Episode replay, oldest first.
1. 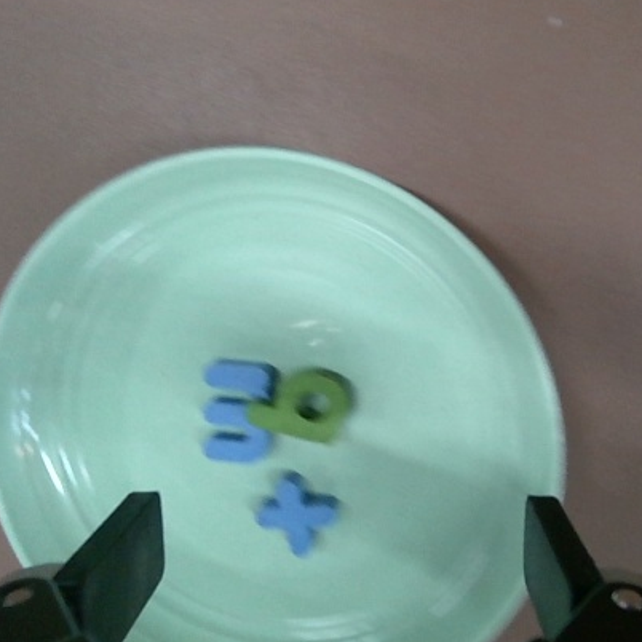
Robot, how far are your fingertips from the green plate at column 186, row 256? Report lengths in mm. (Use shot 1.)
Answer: 112
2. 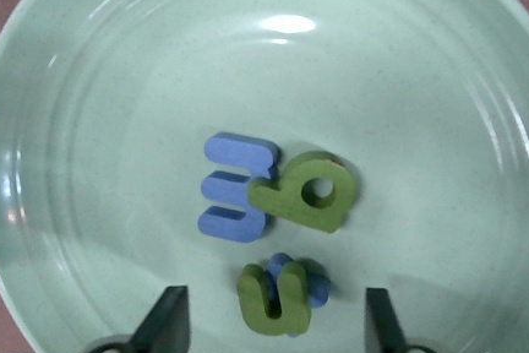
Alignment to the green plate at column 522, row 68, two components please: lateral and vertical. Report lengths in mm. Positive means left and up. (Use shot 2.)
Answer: (-69, 87)
